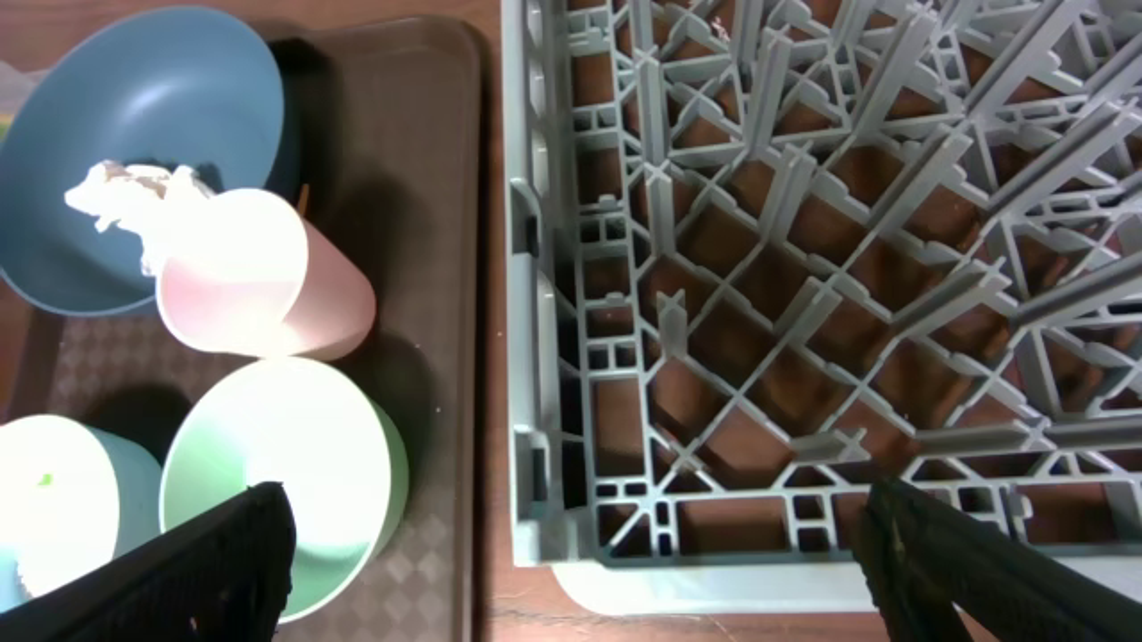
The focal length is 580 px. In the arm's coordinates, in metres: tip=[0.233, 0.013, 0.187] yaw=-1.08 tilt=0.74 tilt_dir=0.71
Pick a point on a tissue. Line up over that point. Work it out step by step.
Tissue: pixel (145, 198)
Going straight down, the gripper lands at: (643, 505)
Error right in the picture ~ -0.299 m
Error up in the picture ~ 0.176 m
Picture right, in the arm's axes = (cos(yaw), sin(yaw)) = (cos(-1.08), sin(-1.08)) = (0.471, -0.882)
Picture up, in the arm's axes = (-sin(yaw), cos(yaw)) = (0.882, 0.471)
Move = error right * picture right + error up * picture up = -0.299 * (0.471, -0.882) + 0.176 * (0.882, 0.471) = (0.014, 0.347) m
New position = tip + move = (0.233, 0.013) + (0.014, 0.347) = (0.247, 0.360) m
Length of the move = sqrt(0.014**2 + 0.347**2) = 0.347 m
Already lined up (within 0.02 m)? 0.347 >= 0.02, so no
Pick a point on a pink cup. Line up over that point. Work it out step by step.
Pink cup: pixel (268, 295)
Going straight down, the gripper lands at: (643, 505)
Error right in the picture ~ -0.183 m
Error up in the picture ~ 0.099 m
Picture right, in the arm's axes = (cos(yaw), sin(yaw)) = (cos(-1.08), sin(-1.08)) = (0.471, -0.882)
Picture up, in the arm's axes = (-sin(yaw), cos(yaw)) = (0.882, 0.471)
Move = error right * picture right + error up * picture up = -0.183 * (0.471, -0.882) + 0.099 * (0.882, 0.471) = (0.001, 0.208) m
New position = tip + move = (0.233, 0.013) + (0.001, 0.208) = (0.234, 0.221) m
Length of the move = sqrt(0.001**2 + 0.208**2) = 0.208 m
Already lined up (within 0.02 m)? 0.208 >= 0.02, so no
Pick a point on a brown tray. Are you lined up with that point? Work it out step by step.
Brown tray: pixel (382, 79)
Going straight down, the gripper lands at: (643, 505)
Error right in the picture ~ -0.160 m
Error up in the picture ~ 0.260 m
Picture right, in the arm's axes = (cos(yaw), sin(yaw)) = (cos(-1.08), sin(-1.08)) = (0.471, -0.882)
Picture up, in the arm's axes = (-sin(yaw), cos(yaw)) = (0.882, 0.471)
Move = error right * picture right + error up * picture up = -0.160 * (0.471, -0.882) + 0.260 * (0.882, 0.471) = (0.154, 0.264) m
New position = tip + move = (0.233, 0.013) + (0.154, 0.264) = (0.387, 0.277) m
Length of the move = sqrt(0.154**2 + 0.264**2) = 0.306 m
Lined up (within 0.02 m)? 0.306 >= 0.02, so no
